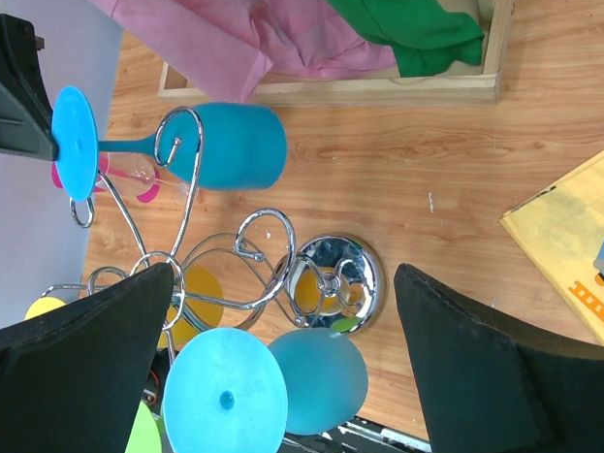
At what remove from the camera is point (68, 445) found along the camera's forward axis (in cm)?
8.4

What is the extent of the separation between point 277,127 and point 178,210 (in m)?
0.43

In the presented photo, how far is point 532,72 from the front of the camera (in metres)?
0.45

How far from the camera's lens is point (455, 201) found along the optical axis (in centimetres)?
47.7

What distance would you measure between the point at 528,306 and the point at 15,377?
0.48 metres

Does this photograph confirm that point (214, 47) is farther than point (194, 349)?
Yes

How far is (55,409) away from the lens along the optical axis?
0.08m

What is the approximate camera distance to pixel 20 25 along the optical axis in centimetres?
28.7

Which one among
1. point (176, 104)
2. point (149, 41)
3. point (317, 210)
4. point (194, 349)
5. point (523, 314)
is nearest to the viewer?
point (194, 349)

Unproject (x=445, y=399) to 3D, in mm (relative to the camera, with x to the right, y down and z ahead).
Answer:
(39, 47, 102)

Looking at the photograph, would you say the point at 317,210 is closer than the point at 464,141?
No

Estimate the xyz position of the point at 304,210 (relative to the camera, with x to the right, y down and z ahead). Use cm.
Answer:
(0.4, -2.5, 58.0)

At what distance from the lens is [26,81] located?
276 millimetres

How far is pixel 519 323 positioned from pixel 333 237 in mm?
442

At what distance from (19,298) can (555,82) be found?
40.04 inches

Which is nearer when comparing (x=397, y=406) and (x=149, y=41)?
(x=149, y=41)

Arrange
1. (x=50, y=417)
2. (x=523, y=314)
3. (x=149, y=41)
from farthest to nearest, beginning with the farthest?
(x=523, y=314) → (x=149, y=41) → (x=50, y=417)

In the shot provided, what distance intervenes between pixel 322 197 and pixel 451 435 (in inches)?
18.90

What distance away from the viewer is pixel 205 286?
422mm

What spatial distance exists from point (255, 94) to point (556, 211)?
438 mm

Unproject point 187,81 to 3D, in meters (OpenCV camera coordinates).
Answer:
(-0.224, -0.282, 0.730)

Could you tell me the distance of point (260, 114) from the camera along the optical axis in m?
0.33

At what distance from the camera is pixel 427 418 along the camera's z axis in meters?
0.12
